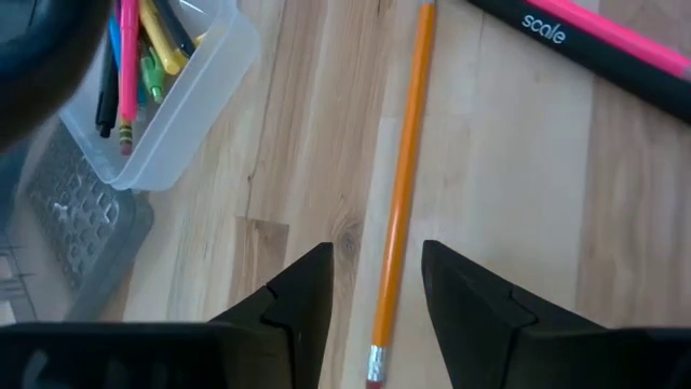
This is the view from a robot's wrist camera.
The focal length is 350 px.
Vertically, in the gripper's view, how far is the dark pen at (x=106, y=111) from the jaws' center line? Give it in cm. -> A correction of 2.9 centimetres up.
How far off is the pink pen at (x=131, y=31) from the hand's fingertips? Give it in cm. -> 25.7 centimetres from the fingertips.
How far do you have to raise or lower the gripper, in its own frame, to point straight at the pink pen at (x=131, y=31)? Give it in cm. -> Move the gripper 8.3 centimetres up.
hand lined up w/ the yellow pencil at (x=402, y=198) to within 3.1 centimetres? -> Yes
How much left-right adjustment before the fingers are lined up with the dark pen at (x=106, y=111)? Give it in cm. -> Estimate: 18.2 centimetres left.
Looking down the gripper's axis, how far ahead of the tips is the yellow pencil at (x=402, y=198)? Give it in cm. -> That'd be 5.3 centimetres.
